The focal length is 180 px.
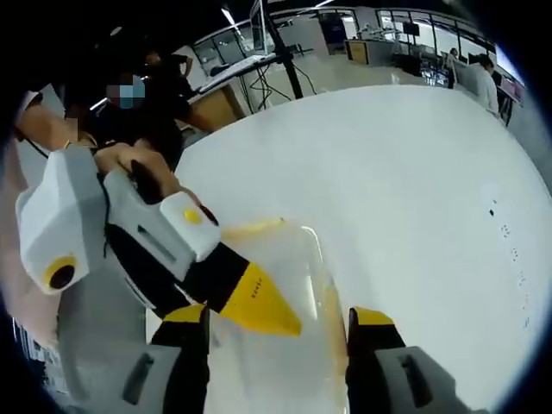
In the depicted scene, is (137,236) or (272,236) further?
(272,236)

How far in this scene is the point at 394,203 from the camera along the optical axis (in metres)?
0.20

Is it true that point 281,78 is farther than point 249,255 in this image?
Yes

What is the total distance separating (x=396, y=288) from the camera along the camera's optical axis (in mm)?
149

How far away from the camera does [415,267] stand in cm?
15.1

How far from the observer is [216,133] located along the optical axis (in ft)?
1.56

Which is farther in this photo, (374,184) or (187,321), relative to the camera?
(374,184)

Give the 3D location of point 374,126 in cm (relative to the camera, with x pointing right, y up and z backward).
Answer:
(19.5, 19.1, -28.8)

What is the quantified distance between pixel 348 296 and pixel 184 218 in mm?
165

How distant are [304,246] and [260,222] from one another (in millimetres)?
72

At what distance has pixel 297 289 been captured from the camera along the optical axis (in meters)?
0.18

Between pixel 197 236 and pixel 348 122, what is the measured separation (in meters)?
0.37

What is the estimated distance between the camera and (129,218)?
65 mm

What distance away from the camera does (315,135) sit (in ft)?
1.04

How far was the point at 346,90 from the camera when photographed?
0.41 meters

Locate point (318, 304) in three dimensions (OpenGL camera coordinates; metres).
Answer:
(0.043, -0.084, -0.169)

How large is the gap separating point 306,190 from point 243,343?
21.3 cm
